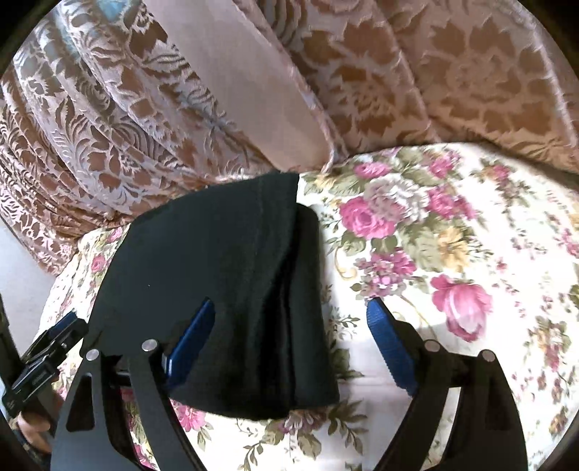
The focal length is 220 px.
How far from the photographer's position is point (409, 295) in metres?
0.165

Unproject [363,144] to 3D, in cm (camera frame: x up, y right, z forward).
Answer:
(15.6, 11.8, 31.6)

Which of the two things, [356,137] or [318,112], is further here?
[356,137]

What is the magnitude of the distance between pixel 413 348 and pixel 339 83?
11.18 inches

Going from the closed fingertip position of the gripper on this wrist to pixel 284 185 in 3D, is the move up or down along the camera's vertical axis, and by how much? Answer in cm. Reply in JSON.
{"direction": "up", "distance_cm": 8.7}

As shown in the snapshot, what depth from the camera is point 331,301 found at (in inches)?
7.37

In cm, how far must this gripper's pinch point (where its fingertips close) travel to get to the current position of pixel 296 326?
2.2

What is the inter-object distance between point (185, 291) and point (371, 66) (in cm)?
31.2

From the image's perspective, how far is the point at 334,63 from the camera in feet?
0.635

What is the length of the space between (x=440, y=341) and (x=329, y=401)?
0.322 feet

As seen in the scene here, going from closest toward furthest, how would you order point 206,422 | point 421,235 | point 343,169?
point 206,422 → point 421,235 → point 343,169

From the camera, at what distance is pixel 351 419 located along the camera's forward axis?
0.118m

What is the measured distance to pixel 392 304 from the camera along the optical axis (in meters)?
0.166

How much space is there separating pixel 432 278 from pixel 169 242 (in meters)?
0.256

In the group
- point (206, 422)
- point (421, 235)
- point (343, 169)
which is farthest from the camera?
point (343, 169)

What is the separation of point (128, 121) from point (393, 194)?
41.4cm

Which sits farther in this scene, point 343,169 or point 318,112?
point 343,169

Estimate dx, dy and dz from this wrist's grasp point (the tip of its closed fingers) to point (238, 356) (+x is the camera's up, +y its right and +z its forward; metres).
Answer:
(-0.037, -0.034, -0.001)

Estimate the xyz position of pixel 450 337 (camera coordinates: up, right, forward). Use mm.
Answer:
(-75, 128, 130)

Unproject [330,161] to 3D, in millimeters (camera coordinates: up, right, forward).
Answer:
(102, 52, 261)

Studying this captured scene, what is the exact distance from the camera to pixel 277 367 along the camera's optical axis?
0.419ft

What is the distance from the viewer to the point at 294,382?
121 millimetres

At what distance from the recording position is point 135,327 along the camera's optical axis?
170 millimetres

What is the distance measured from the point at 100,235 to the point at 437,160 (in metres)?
0.786

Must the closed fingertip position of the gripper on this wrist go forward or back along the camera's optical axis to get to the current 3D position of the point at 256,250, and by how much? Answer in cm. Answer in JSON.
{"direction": "forward", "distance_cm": 3.6}

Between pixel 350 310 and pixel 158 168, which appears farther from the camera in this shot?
pixel 158 168

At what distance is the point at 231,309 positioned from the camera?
0.487 ft
